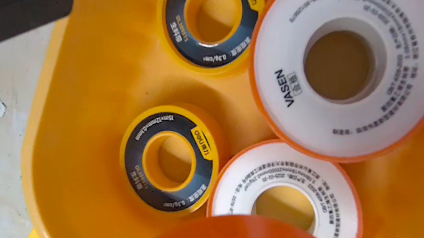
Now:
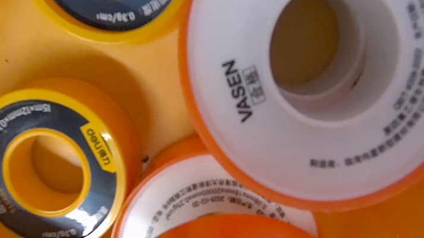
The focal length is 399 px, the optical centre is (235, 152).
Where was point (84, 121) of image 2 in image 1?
[194, 125]
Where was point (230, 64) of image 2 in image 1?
[279, 72]
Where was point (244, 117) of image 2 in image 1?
[289, 104]
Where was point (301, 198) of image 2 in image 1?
[328, 155]
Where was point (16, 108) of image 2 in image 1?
[153, 118]
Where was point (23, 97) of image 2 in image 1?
[158, 110]
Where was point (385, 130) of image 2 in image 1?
[382, 108]
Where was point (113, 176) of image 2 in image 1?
[210, 162]
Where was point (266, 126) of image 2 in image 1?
[303, 108]
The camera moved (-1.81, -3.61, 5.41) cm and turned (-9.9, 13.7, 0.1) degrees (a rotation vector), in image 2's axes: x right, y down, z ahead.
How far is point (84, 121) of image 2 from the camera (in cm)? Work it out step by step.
Match in image 1: (194, 125)
Lens distortion: small
Without the rotation = (194, 125) rotated by (9.9, -13.7, -0.1) degrees = (90, 50)
Disparity in y = 50 - 121 = -71 px
Pixels from centre = 50 - 152 = -102 px
Depth = (focal length · move down - pixels from centre · move ahead) / disparity = (399 · (-3.61) - (-102) · 5.41) / (-71) = (-1440.39 - (-551.82)) / (-71) = -888.57 / (-71) = 12.5 cm
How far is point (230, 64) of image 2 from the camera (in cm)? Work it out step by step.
Match in image 1: (279, 72)
Lens distortion: small, but non-square pixels can throw off triangulation
Depth ≈ 9.4 cm
